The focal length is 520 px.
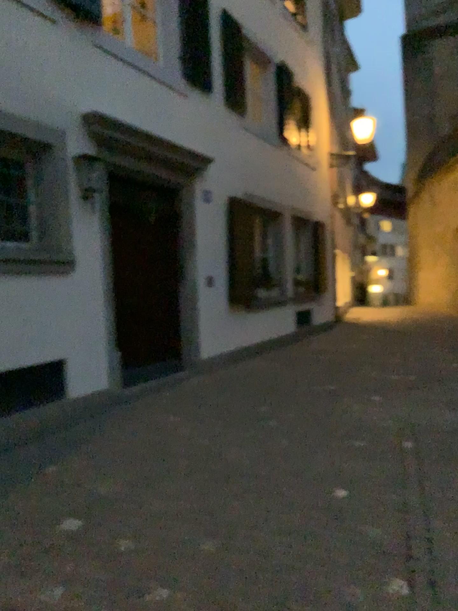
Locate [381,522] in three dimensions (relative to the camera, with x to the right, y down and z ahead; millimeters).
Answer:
(817, 1190, 2744)

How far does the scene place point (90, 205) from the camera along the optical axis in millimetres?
4719

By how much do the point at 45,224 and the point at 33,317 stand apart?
812mm

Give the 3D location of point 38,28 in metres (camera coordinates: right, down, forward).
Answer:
(-1.55, -2.20, 4.20)

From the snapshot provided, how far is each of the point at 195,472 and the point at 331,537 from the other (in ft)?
3.58

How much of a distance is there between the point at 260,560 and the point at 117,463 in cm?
150

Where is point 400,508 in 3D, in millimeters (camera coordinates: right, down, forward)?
(971, 1177, 2900)

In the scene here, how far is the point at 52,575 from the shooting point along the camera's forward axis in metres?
2.33

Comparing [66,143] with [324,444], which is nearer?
[324,444]

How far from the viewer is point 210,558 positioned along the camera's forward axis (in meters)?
2.43

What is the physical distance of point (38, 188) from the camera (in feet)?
14.5

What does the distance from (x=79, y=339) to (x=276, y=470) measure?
2.19 metres

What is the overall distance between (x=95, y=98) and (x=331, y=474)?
3800 millimetres

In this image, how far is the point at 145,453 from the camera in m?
3.76

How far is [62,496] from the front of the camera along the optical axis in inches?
123

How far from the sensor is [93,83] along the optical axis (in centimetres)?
473

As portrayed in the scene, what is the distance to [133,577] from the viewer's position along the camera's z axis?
2.30 metres

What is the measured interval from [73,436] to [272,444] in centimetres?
159

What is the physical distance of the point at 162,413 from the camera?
15.7 feet
